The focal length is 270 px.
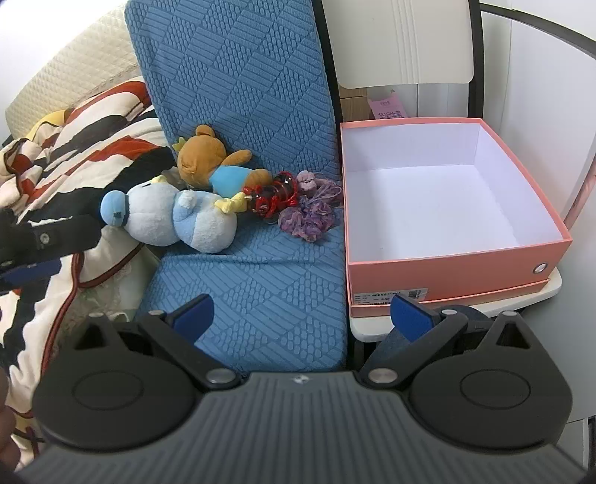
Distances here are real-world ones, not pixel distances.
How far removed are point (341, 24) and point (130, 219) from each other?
0.483 metres

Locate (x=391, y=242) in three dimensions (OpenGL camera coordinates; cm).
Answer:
(13.8, -2.0, -41.9)

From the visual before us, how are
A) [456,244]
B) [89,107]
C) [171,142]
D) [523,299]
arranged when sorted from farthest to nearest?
[89,107], [171,142], [456,244], [523,299]

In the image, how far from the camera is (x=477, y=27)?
1.094 ft

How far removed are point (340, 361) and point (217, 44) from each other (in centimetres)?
51.0

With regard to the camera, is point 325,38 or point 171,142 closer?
point 325,38

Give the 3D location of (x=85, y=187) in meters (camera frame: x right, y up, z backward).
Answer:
(-0.450, 0.086, -0.444)

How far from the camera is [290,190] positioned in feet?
1.568

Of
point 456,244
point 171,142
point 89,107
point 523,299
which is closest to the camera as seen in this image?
point 523,299

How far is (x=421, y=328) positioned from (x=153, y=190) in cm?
43.9

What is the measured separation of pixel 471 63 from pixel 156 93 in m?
0.608

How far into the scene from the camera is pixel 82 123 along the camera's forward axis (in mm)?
740

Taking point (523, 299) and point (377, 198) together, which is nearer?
point (523, 299)

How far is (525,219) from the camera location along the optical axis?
1.069 ft

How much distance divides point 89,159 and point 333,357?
0.704 metres

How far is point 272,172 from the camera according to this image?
0.538 metres

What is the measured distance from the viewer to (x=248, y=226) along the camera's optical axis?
50.4 cm

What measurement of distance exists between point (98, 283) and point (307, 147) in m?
0.432

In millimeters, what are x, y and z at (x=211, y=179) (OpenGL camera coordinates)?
(-168, 92, -488)

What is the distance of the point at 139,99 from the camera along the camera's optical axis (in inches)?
28.85

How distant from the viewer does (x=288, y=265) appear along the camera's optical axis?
42.5 centimetres

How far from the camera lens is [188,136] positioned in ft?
1.653

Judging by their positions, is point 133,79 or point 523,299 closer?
point 523,299
